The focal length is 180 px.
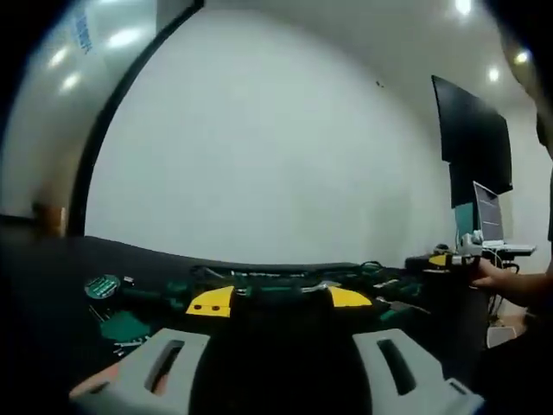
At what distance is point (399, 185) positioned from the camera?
46.40 inches

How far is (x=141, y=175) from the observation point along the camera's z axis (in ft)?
1.667

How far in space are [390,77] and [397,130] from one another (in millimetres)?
701

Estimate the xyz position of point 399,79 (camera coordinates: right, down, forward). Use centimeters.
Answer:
(124.8, -132.8, 125.3)

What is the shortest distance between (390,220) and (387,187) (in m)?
0.231

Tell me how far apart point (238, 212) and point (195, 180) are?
0.199 metres

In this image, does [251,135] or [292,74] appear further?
[292,74]

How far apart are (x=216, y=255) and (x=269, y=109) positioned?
659 millimetres

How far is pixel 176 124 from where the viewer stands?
0.572m

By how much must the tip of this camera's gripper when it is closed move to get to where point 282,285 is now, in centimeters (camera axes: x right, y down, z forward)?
(0.5, 8.0, 15.9)

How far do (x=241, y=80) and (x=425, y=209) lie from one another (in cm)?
190.5

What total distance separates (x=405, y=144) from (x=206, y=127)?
1.624 meters

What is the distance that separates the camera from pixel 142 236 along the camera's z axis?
0.497 meters

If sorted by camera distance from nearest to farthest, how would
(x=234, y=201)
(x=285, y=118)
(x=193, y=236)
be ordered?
1. (x=193, y=236)
2. (x=234, y=201)
3. (x=285, y=118)

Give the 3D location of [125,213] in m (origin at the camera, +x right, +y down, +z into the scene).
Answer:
(-0.545, 0.022, 0.473)

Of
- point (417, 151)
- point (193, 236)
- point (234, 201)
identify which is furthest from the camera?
point (417, 151)

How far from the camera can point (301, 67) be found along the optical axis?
87.0 centimetres

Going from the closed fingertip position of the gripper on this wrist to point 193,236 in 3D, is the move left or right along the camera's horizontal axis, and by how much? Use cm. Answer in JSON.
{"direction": "left", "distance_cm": 30.0}

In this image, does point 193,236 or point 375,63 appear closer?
point 193,236

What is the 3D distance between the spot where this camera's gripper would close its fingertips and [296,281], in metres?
0.232

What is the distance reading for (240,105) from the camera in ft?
2.271

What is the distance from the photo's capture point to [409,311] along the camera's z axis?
163mm

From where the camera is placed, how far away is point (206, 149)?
2.048ft

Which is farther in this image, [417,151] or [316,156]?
[417,151]

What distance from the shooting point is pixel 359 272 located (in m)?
0.439

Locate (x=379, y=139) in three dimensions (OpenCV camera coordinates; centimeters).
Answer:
(71.4, -48.4, 111.2)

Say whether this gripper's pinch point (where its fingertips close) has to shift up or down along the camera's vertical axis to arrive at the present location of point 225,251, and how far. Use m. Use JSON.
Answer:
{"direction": "down", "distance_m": 0.110}
